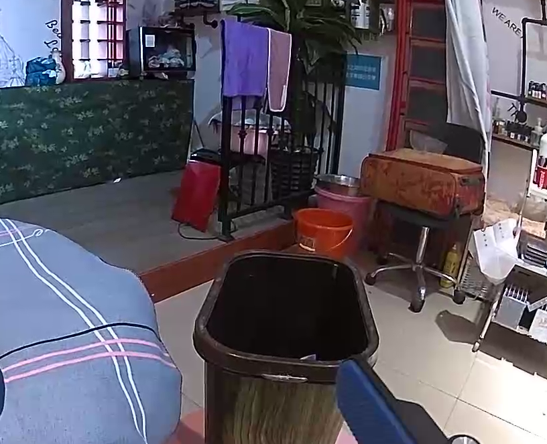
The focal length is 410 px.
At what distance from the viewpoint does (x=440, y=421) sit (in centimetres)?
107.8

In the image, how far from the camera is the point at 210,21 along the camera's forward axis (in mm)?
2935

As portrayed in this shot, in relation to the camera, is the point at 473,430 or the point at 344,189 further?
the point at 344,189

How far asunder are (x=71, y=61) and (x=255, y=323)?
2749mm

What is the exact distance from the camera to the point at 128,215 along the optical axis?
2112 mm

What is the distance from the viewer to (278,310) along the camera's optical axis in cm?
67.3

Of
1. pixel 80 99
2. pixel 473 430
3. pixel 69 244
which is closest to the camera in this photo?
pixel 69 244

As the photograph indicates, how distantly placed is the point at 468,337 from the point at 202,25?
9.244ft

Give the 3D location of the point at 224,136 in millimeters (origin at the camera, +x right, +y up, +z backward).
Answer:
(-197, 363, -1715)

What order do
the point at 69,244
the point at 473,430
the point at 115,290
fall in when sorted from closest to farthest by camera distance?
the point at 115,290, the point at 69,244, the point at 473,430

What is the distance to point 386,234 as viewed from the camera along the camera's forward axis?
224.5 centimetres

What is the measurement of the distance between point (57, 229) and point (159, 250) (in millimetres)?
589

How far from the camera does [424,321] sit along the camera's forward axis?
5.343 feet

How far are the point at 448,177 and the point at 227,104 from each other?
0.937 metres

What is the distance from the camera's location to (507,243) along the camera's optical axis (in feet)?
4.331

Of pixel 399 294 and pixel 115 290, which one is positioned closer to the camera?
pixel 115 290

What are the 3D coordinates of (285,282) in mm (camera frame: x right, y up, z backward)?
(21, -97, -663)

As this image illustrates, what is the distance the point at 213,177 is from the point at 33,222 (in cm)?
97.6

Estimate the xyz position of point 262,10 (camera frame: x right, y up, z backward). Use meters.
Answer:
(-0.005, 1.258, -2.245)

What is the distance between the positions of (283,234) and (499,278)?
1.149 meters

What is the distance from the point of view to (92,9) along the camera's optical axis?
2617 mm

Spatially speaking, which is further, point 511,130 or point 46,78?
point 46,78

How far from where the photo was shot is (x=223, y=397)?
1.383 feet
